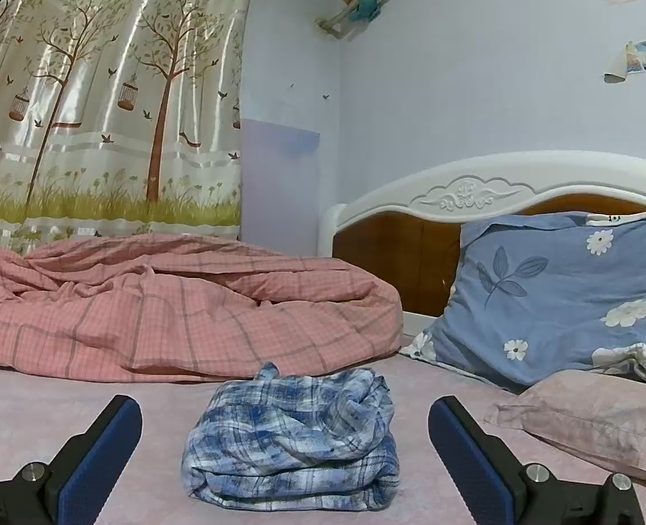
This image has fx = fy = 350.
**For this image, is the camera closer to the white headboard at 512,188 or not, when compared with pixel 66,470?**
nope

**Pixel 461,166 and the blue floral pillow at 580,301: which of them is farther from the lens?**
pixel 461,166

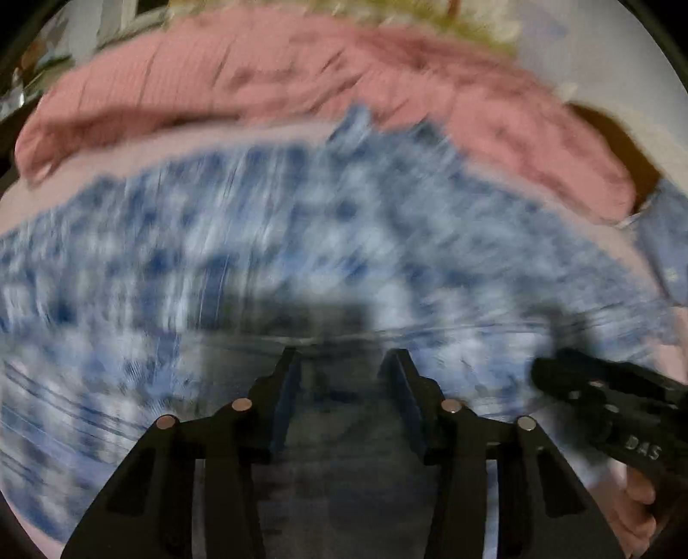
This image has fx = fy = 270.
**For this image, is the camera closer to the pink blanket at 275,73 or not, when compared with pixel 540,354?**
nope

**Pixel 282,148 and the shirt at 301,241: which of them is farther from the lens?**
pixel 282,148

